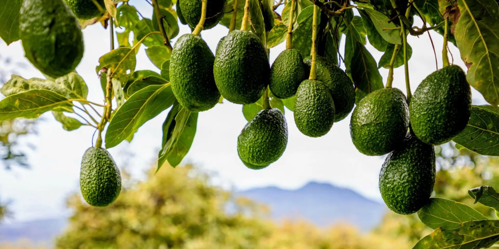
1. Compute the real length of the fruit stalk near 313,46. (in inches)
3.6 in
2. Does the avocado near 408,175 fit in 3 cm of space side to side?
Nope
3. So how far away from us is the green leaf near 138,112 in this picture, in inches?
36.1 in
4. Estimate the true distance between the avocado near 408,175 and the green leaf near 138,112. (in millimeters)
417 mm
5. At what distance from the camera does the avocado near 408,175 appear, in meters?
0.719 m
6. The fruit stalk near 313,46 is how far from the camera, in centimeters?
74.6 cm
